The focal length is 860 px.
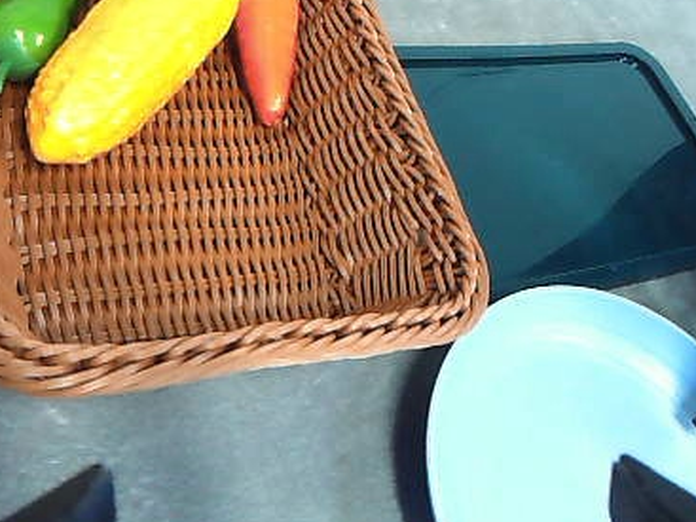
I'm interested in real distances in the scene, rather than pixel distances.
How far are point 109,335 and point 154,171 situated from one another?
82 millimetres

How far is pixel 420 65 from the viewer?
49.3cm

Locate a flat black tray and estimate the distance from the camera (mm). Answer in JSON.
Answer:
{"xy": [579, 162], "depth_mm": 507}

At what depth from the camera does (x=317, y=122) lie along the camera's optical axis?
0.408m

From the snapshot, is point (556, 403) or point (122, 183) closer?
point (122, 183)

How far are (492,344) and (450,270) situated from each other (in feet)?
0.214

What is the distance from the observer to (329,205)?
0.395 metres

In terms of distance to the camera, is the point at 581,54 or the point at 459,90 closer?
the point at 459,90

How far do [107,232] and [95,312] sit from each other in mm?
38

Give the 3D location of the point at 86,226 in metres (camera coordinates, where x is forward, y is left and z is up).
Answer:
(0.350, 0.105, 0.014)

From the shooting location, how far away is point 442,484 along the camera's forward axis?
34.4 cm

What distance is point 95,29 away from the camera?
0.348m

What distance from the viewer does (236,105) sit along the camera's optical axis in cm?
41.6

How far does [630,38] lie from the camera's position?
606mm

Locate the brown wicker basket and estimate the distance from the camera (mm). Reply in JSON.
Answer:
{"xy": [201, 226], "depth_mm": 372}

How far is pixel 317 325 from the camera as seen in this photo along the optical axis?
0.298 metres

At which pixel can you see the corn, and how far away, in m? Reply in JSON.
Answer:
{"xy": [133, 46], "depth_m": 0.348}

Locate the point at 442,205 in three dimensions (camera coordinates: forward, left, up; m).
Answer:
(0.355, -0.039, 0.023)

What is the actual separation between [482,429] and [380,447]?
4.9 centimetres

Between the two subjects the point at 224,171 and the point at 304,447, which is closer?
the point at 304,447
